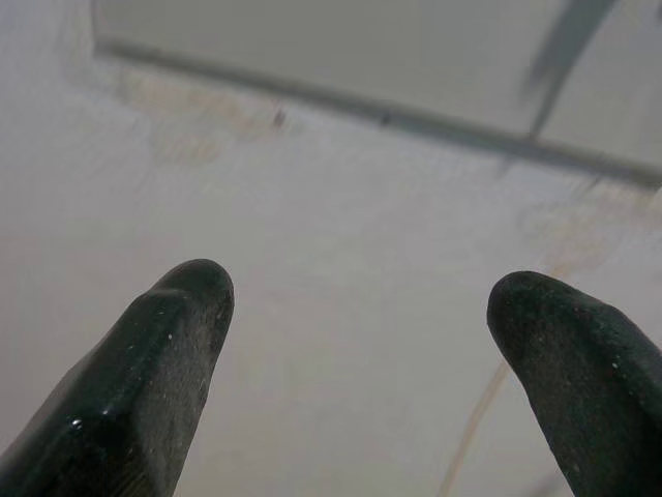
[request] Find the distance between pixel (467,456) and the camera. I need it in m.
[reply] roughly 0.326 m
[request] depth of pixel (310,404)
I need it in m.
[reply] roughly 0.308 m
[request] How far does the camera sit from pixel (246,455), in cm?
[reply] roughly 33.7 cm
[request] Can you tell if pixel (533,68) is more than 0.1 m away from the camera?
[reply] yep
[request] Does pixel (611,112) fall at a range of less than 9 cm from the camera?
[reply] nope
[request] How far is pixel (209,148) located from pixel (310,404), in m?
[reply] roughly 0.195 m
